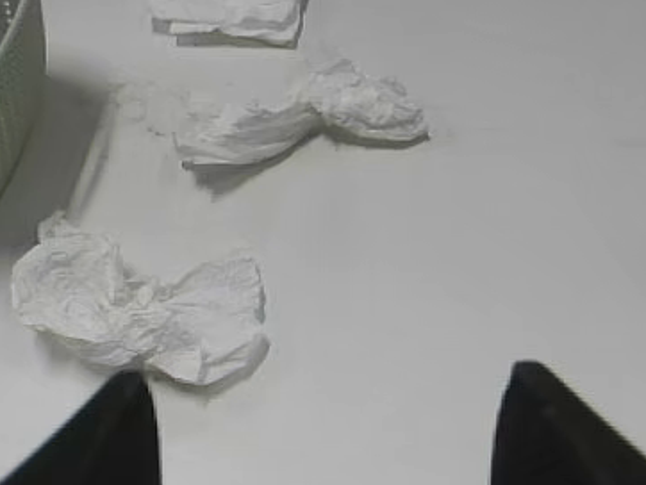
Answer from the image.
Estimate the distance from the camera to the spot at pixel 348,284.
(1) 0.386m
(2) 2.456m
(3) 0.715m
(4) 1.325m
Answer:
(1) 0.386m
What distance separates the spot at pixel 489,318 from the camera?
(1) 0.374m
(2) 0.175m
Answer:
(1) 0.374m
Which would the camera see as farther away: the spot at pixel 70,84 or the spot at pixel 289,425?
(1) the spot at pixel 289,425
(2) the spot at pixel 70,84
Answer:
(2) the spot at pixel 70,84
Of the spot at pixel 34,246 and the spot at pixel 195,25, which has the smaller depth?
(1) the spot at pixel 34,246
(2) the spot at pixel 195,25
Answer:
(1) the spot at pixel 34,246
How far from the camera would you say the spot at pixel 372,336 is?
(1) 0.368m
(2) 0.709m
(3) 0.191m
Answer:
(1) 0.368m
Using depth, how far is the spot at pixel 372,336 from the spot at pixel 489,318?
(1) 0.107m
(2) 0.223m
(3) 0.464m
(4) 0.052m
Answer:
(4) 0.052m
